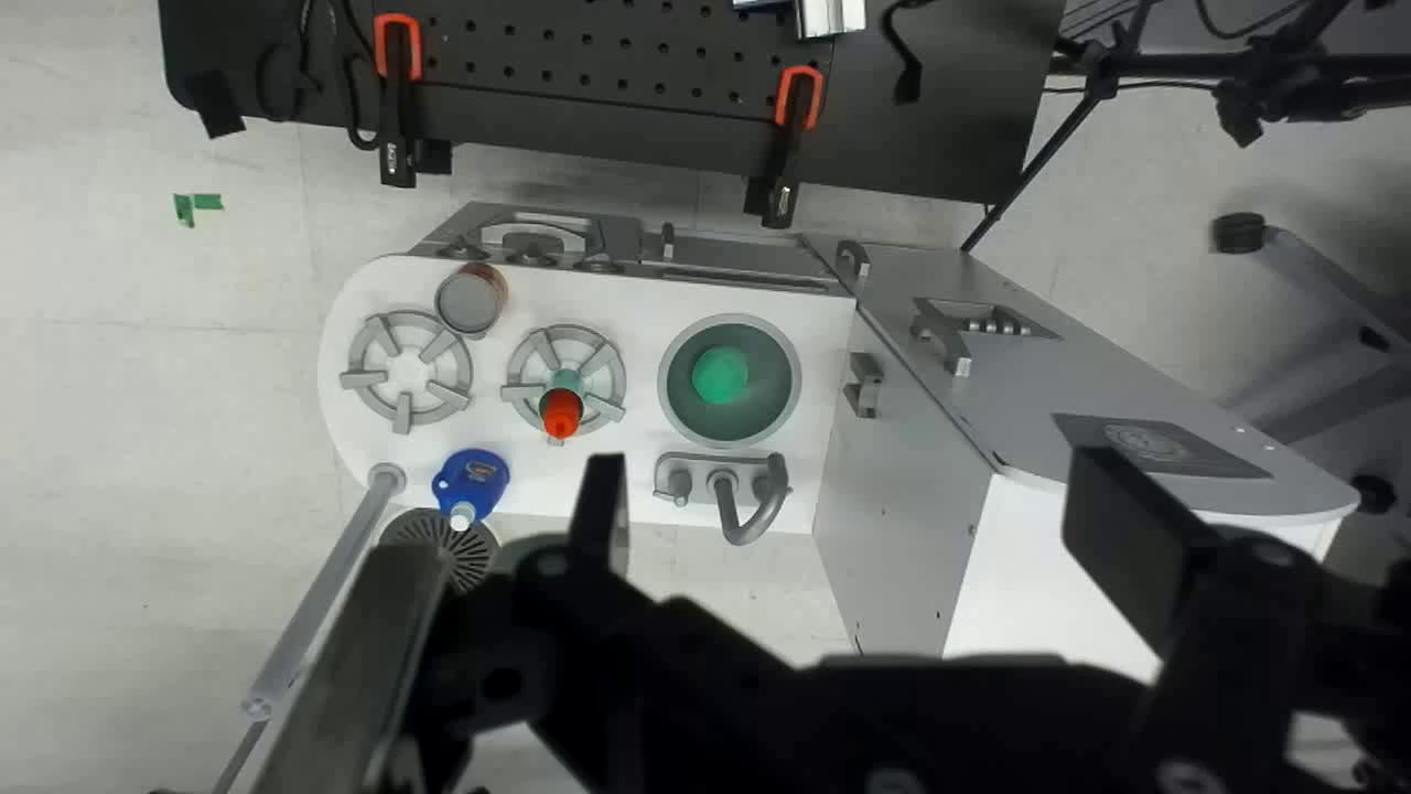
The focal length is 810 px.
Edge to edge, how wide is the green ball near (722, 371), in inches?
Approx. 2.6 inches

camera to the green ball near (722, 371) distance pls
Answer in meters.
Approx. 0.938 meters

